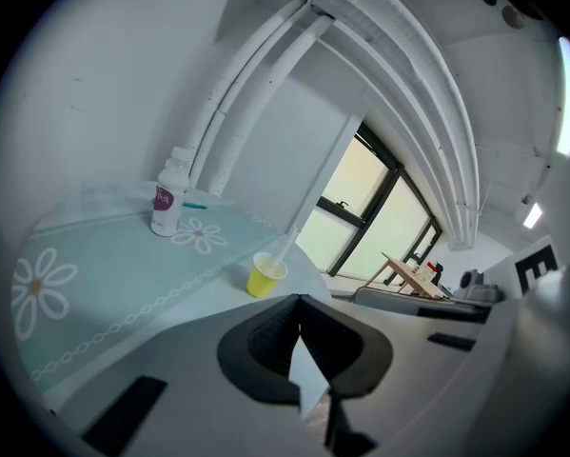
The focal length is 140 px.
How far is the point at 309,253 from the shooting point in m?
1.673

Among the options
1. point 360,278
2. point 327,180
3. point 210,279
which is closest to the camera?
point 210,279

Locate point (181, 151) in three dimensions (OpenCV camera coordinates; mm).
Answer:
(-207, -150, 233)

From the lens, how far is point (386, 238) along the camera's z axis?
1908mm

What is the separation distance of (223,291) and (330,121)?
1092 mm

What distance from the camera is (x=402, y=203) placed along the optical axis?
1666 mm

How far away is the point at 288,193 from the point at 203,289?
848mm

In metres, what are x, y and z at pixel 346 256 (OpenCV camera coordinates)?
(0.803, 0.370, 1.756)

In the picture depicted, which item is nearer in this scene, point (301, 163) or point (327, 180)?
point (301, 163)

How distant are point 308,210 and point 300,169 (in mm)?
310

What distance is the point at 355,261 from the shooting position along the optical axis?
1937mm

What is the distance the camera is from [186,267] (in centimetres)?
25.4

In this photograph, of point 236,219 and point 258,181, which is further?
point 258,181

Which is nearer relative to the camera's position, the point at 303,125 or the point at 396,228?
the point at 303,125

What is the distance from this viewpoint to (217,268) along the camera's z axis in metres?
0.299

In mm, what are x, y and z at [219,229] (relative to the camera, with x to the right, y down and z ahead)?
(-204, 5, 429)

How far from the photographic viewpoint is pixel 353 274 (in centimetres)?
208.7

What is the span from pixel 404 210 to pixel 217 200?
7.868 feet

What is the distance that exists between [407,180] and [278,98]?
1.861m

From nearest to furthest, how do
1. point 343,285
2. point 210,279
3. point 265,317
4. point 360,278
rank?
point 265,317 → point 210,279 → point 343,285 → point 360,278

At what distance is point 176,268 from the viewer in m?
0.239

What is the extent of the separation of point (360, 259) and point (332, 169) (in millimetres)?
1538

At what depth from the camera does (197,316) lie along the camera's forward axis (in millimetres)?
186
